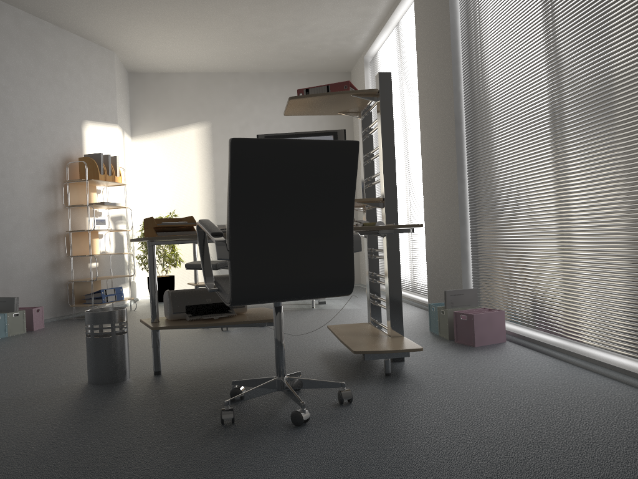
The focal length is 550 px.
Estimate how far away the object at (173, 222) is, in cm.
311.9
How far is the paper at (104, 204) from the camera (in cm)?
586.6
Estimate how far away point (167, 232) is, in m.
3.089
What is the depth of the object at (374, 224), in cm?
284.8
